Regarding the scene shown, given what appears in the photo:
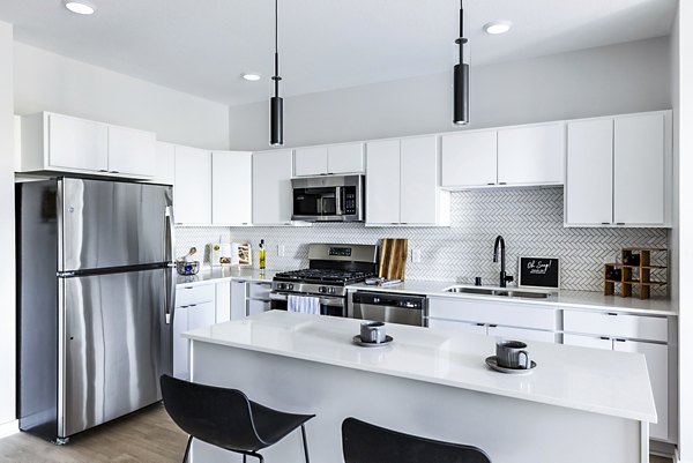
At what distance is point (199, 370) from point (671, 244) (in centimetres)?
315

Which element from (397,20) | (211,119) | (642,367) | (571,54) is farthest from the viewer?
(211,119)

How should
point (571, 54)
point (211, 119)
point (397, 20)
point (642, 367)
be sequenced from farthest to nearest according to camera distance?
point (211, 119), point (571, 54), point (397, 20), point (642, 367)

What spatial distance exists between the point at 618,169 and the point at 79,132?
3.89 metres

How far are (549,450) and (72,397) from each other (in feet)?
9.88

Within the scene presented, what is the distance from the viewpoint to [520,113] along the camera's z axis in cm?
404

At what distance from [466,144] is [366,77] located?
1.27 meters

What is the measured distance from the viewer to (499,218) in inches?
162

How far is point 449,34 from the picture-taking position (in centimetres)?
347

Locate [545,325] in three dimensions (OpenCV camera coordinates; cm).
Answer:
(138, 65, 330)

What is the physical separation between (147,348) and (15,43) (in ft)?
8.26

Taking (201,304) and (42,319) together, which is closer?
(42,319)

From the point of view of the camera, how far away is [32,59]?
12.2 ft

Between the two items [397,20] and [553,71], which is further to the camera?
[553,71]

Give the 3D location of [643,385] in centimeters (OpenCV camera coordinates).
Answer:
(103, 53, 166)

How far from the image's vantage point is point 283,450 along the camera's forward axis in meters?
2.24

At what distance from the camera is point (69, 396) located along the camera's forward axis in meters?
3.21

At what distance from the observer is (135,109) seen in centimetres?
456

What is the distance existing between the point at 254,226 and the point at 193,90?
1.58 meters

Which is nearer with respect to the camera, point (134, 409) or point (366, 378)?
point (366, 378)

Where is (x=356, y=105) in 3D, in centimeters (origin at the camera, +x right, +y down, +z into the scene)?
(10, -127, 484)

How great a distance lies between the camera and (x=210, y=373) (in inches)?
99.0

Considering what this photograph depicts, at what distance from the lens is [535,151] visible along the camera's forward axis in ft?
11.9
